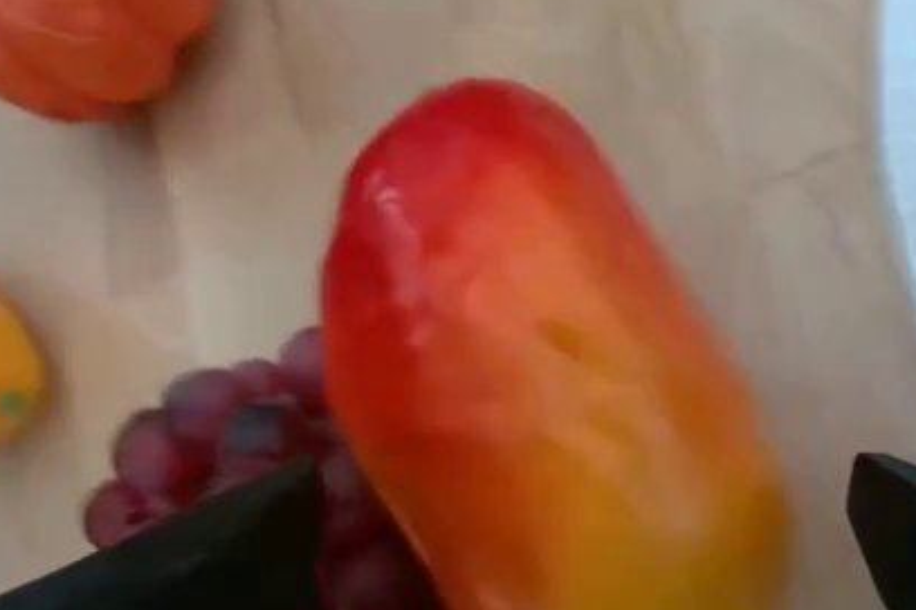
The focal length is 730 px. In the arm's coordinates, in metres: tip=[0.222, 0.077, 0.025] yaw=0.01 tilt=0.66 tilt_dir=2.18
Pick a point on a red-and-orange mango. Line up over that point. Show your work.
Red-and-orange mango: pixel (544, 409)
Where the gripper would land: (584, 482)
Offset right in the image ≈ 0.000 m
Offset up in the image ≈ 0.010 m
Image right, in the arm's axes = (cos(yaw), sin(yaw)) = (cos(0.01), sin(0.01)) = (1.000, 0.010)
Image up, in the arm's axes = (-sin(yaw), cos(yaw)) = (-0.010, 1.000)
Move = offset right × image right + offset up × image up = 0.000 × (1.000, 0.010) + 0.010 × (-0.010, 1.000) = (0.000, 0.010) m
Target = tip + move = (0.222, 0.077) + (0.000, 0.010) = (0.222, 0.087) m
Length of the move = √(0.000² + 0.010²) = 0.010 m
Already lined up (within 0.02 m)? 0.010 < 0.02, so yes
